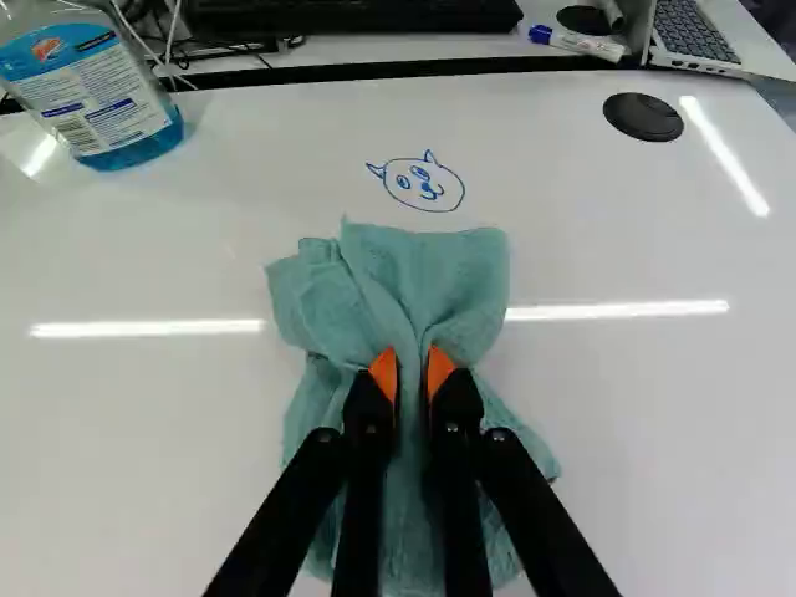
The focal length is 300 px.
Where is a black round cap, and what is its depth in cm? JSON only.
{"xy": [643, 115], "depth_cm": 33.5}
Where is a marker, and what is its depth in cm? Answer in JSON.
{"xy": [578, 42], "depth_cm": 37.3}
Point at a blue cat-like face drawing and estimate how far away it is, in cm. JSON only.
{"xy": [423, 185], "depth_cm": 29.2}
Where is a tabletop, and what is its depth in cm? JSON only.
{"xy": [151, 435], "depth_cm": 19.8}
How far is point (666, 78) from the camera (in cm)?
36.7
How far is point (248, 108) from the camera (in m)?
0.346
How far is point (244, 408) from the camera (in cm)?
20.6
